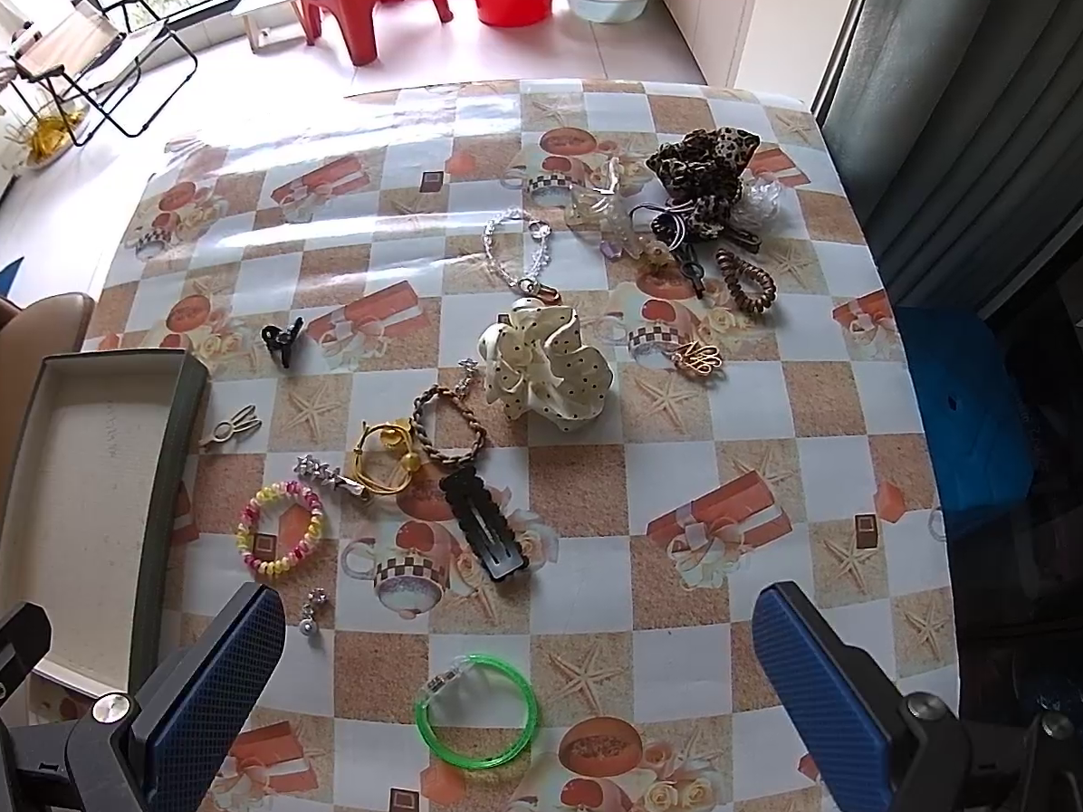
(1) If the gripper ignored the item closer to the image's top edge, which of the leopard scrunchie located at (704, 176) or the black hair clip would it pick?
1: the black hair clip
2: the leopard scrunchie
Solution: 1
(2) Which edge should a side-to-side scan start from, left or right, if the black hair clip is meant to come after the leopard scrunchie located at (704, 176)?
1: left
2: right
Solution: 2
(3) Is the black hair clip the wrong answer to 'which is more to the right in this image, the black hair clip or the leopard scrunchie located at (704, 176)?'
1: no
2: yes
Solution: 2
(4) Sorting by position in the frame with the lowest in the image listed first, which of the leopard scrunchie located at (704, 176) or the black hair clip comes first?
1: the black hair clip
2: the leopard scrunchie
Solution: 1
